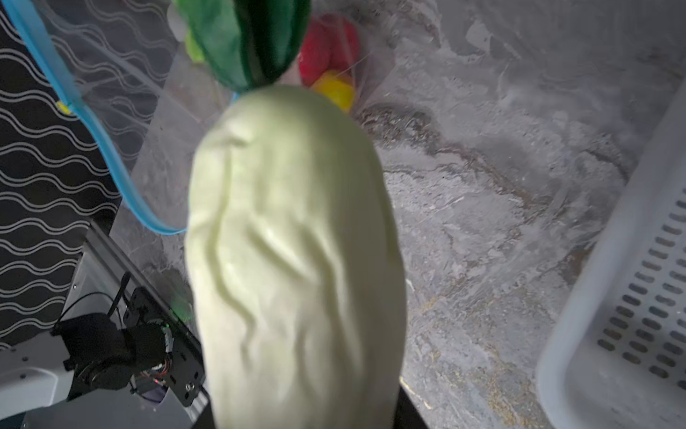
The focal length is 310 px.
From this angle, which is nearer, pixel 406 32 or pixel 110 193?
pixel 406 32

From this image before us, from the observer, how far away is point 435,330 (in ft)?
1.080

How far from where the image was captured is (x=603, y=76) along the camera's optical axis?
0.971 ft

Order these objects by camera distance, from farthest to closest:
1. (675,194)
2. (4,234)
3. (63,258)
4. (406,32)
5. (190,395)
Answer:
(63,258) > (4,234) > (190,395) > (406,32) > (675,194)

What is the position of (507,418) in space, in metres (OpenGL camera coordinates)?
(0.144, -0.171, -0.301)

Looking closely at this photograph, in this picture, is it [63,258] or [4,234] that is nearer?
[4,234]

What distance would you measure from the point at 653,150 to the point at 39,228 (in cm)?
79.2

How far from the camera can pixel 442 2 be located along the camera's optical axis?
353mm

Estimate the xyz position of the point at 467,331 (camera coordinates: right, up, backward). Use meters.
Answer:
(0.117, -0.106, -0.318)

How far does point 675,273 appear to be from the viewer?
26.6cm

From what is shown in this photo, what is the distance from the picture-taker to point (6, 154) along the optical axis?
0.430 m

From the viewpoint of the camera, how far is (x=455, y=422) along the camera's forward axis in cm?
31.6

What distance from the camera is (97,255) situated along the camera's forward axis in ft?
1.845

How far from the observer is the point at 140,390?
1.568 feet

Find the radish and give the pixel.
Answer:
[291, 281]

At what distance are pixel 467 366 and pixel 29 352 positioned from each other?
18.30 inches

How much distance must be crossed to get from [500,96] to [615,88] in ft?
0.270

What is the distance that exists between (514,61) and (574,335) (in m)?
0.239
